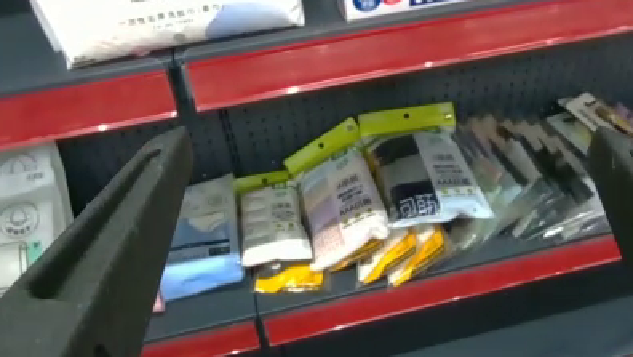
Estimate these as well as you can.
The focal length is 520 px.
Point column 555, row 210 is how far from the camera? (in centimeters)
The camera is 78.0 centimeters from point column 555, row 210.
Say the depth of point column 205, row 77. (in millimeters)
Depth: 448 millimeters.
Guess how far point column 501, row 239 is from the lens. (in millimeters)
It's about 787 millimeters away.
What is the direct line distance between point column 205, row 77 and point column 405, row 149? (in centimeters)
roughly 42.9 centimeters
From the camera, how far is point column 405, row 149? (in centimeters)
Point column 405, row 149 sits about 80.8 centimeters away.
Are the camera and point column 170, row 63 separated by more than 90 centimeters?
No
